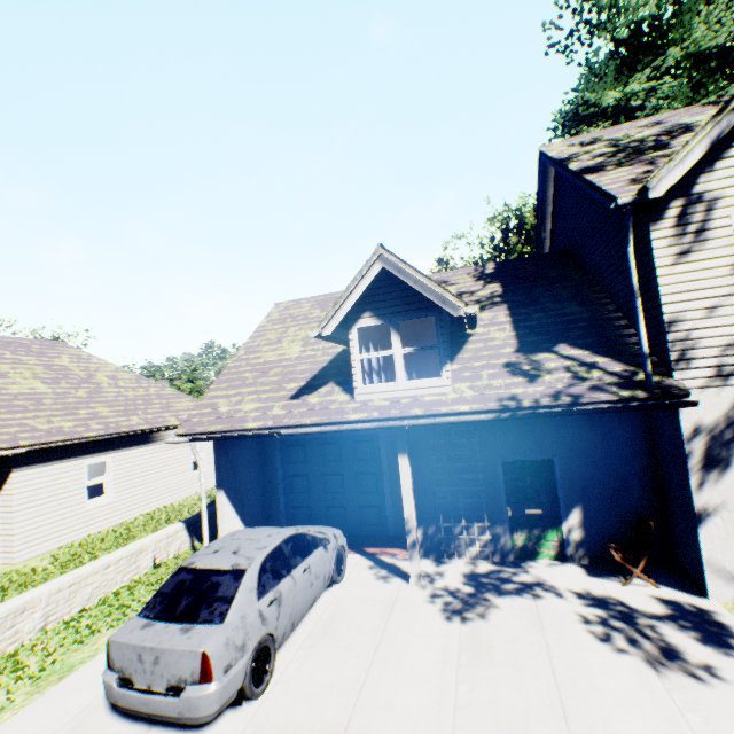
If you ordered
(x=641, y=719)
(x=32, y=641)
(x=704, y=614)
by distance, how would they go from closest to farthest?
(x=641, y=719) < (x=704, y=614) < (x=32, y=641)

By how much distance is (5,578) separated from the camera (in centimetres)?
989

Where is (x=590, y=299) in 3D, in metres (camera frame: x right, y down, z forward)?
(5.48, -1.65, 9.01)

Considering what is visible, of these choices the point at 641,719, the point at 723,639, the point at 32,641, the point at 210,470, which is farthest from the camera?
the point at 210,470

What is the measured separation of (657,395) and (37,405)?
58.6 feet

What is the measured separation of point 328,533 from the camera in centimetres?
788

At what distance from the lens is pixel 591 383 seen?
6.80 metres

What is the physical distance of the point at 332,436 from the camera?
35.6 ft

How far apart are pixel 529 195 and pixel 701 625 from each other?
25992 millimetres

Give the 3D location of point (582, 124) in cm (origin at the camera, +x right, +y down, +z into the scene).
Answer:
(1675, -1890, 2859)

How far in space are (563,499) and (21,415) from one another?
16213mm

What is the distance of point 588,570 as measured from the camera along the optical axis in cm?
738

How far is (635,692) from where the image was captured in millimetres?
4504

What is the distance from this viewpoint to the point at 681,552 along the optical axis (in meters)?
6.79

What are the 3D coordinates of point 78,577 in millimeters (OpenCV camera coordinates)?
(-6094, 4446, 7754)

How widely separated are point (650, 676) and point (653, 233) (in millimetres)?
6767

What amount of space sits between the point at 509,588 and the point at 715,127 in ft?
28.4

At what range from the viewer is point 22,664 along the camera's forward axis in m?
6.12

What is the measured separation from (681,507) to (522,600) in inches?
130

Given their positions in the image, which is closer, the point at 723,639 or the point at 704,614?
the point at 723,639

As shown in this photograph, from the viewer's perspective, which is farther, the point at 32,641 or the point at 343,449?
the point at 343,449

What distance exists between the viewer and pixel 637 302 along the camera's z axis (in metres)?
6.45

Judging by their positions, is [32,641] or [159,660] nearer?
[159,660]
